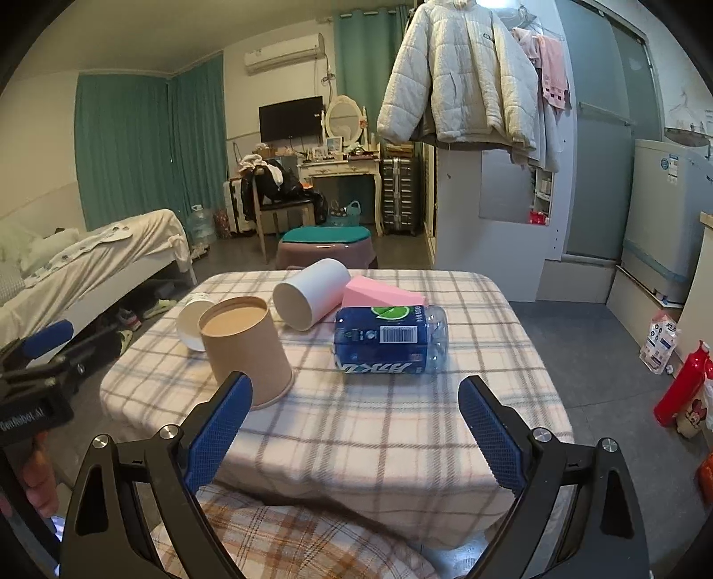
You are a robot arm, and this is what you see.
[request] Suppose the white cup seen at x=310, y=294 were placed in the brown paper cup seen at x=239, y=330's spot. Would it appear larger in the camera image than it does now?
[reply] Yes
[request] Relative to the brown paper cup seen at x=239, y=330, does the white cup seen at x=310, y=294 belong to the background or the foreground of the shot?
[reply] The background
